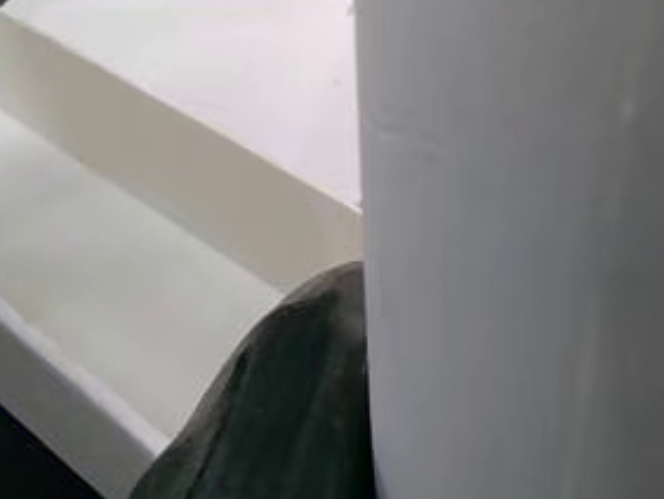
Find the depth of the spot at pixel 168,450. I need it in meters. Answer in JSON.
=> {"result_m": 0.068}
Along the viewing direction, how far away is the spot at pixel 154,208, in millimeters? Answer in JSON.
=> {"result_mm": 221}
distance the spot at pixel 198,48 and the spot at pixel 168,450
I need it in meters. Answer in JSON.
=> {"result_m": 0.220}
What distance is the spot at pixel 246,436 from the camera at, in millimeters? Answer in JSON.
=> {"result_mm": 65}
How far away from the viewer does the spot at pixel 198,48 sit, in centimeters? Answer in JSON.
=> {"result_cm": 27.5}
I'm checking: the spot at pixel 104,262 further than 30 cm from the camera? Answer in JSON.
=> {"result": false}
